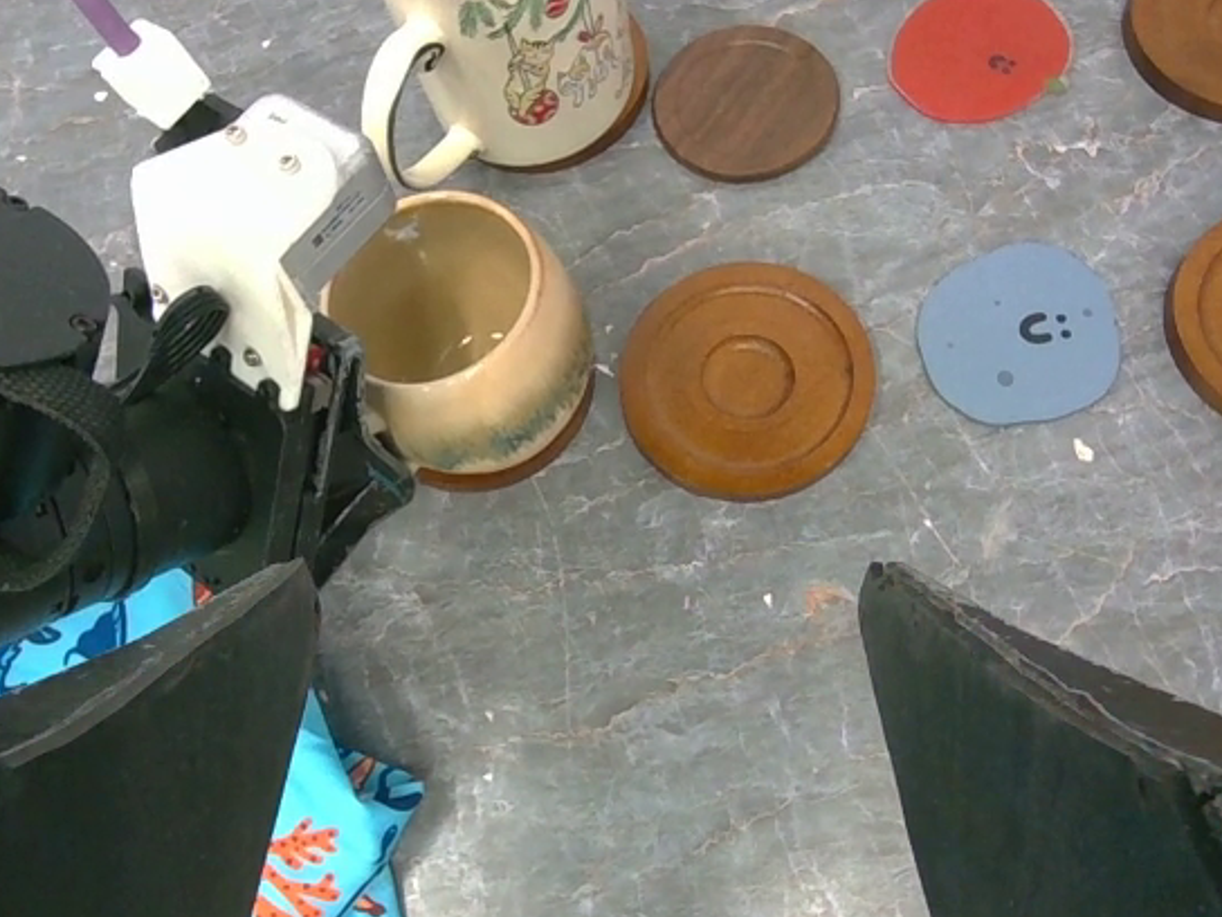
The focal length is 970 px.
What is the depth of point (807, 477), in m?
0.40
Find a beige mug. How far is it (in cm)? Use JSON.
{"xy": [457, 302], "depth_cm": 41.4}
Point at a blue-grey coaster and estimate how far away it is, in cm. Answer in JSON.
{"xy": [1018, 340], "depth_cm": 41.6}
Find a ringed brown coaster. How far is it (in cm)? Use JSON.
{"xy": [749, 367], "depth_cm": 42.4}
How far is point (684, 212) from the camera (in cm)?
46.1
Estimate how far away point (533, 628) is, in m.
0.41
